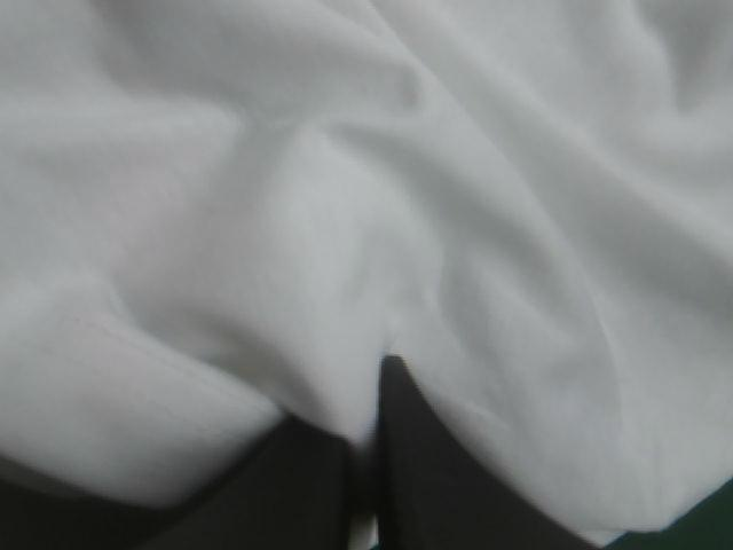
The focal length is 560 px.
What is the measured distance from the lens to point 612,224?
14.0 centimetres

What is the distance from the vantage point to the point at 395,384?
10.1 centimetres

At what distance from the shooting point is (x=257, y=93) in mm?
104

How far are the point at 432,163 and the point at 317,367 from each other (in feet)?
0.158

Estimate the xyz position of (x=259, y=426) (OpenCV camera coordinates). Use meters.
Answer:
(-0.018, 0.031, 0.098)

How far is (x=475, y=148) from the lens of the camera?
12.2cm

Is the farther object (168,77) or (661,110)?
(661,110)

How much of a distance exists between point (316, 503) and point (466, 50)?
9.4 centimetres

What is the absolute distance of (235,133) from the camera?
10.5 centimetres

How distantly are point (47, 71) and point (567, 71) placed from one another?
0.106m

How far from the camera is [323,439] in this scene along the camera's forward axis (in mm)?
83

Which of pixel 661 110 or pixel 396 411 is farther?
pixel 661 110

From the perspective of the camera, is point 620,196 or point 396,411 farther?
point 620,196

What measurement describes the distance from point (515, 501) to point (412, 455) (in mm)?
16

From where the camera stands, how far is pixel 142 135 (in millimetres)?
99

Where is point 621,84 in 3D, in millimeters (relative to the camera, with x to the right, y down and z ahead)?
(61, -39, 135)

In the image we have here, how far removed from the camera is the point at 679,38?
0.454ft

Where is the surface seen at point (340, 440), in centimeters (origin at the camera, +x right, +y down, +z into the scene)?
(-0.3, 2.9, 8.4)

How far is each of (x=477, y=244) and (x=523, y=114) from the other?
1.22 inches

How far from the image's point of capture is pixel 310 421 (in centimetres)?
8.8
